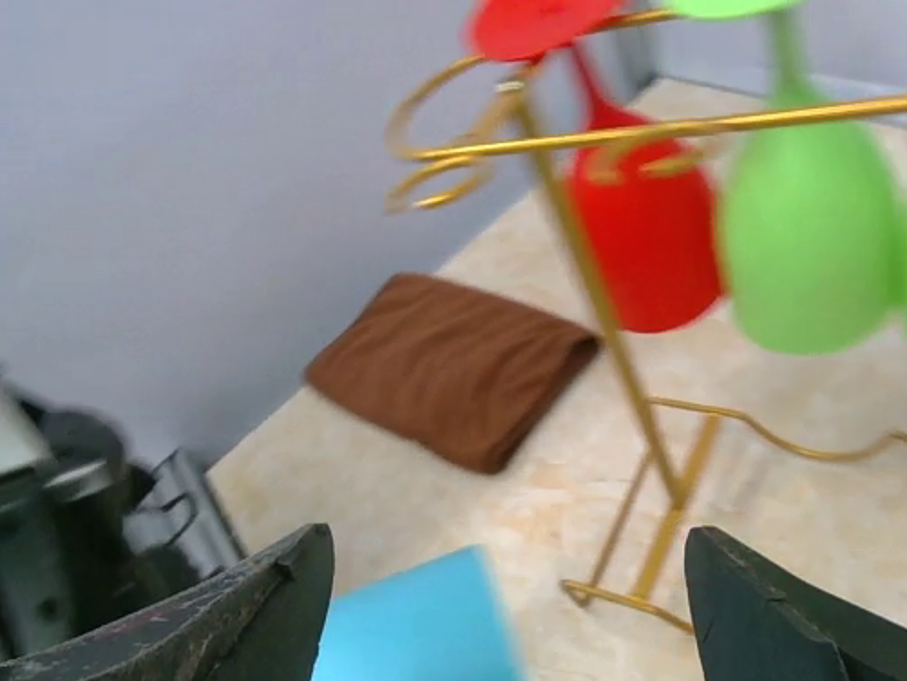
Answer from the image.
Is the pointing axis of your fingers within 4 centimeters of the rack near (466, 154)? Yes.
The rack: how far in front of the fingers, along the direction the hand points? Report lengths in centimeters. A rough figure will do. Approx. 14 centimeters.
